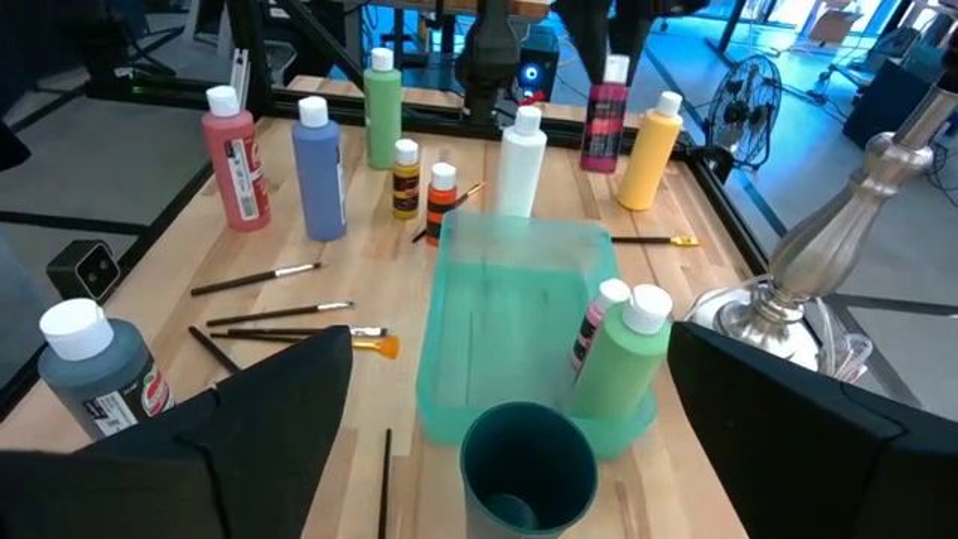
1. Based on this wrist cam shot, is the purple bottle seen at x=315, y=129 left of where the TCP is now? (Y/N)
Y
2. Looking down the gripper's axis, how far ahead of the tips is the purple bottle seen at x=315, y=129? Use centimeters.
41.3 cm
